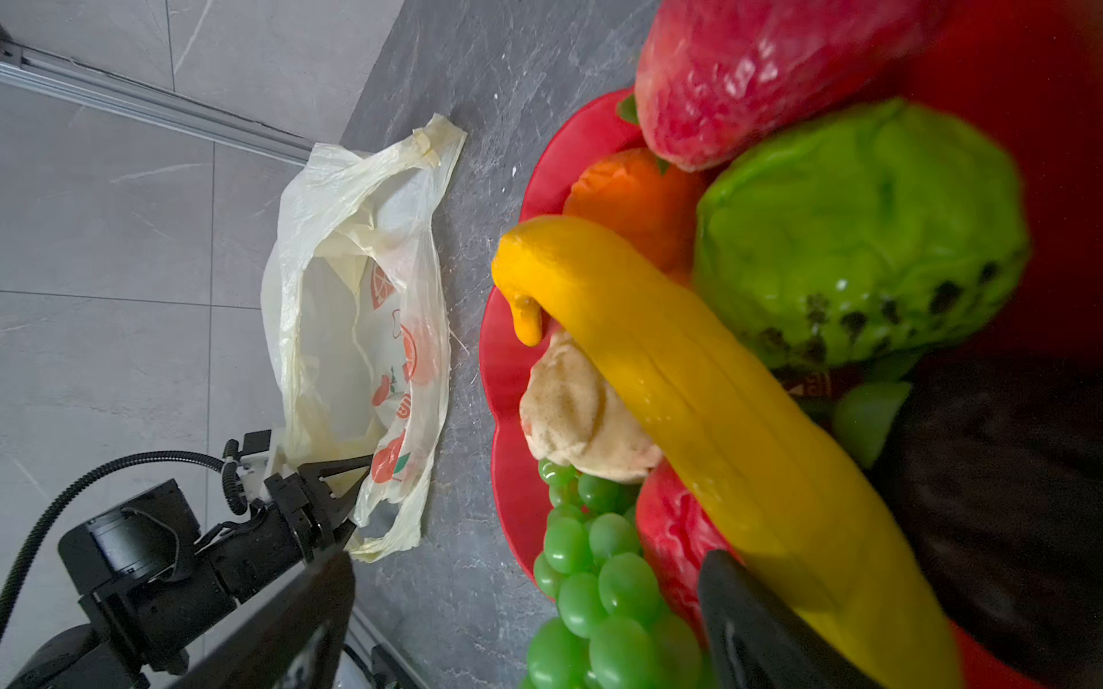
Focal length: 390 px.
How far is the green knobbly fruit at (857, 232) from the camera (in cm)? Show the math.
Actual span ~ 5.6 cm
Edges: (839, 112), (876, 358)
Span in the image = sqrt((876 - 839)**2 + (358 - 112)**2) = 249 px
Depth = focal length * actual span / span in the image = 390 * 5.6 / 249 = 8.8 cm
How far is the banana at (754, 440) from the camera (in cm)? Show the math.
Actual span ~ 3.1 cm
Edges: (696, 498), (794, 401)
Span in the image = sqrt((794 - 696)**2 + (498 - 401)**2) = 138 px
Depth = focal length * actual span / span in the image = 390 * 3.1 / 138 = 8.8 cm
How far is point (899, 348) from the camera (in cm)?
9.3
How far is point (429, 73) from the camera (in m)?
0.41
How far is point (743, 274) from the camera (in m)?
0.10
